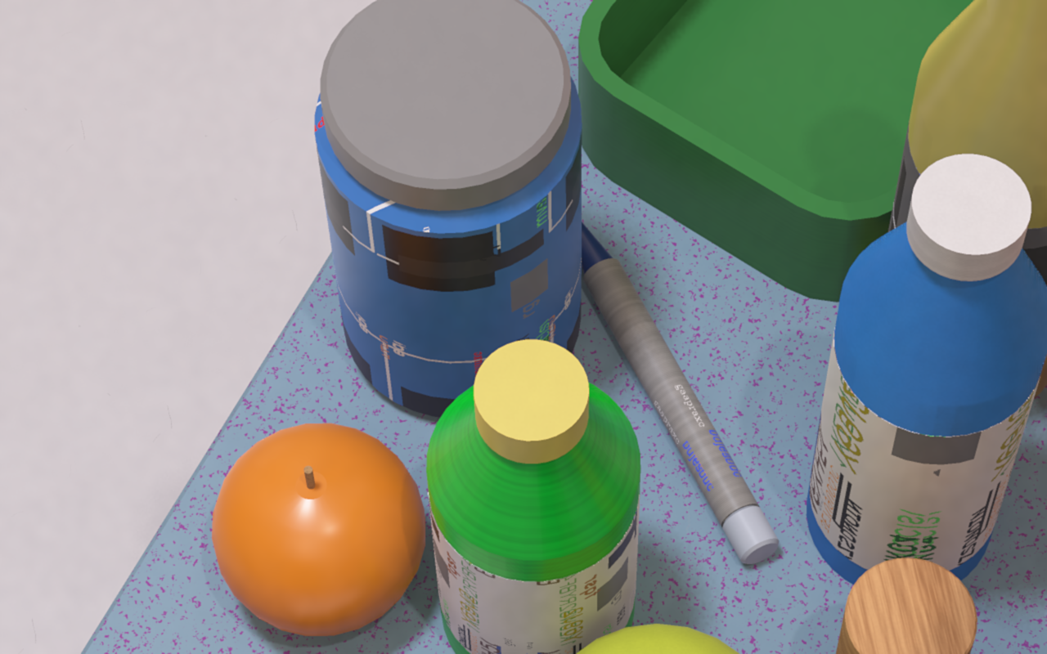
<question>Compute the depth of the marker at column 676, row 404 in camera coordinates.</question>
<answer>86 centimeters</answer>
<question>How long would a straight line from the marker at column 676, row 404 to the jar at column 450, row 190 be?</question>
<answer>14 centimeters</answer>
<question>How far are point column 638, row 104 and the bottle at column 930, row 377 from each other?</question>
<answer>18 centimeters</answer>
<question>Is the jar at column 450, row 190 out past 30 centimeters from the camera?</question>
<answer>yes</answer>
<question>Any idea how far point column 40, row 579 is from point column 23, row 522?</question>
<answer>4 centimeters</answer>
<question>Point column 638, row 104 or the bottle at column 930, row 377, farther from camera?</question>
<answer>point column 638, row 104</answer>
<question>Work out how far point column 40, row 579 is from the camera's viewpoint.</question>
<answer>157 centimeters</answer>
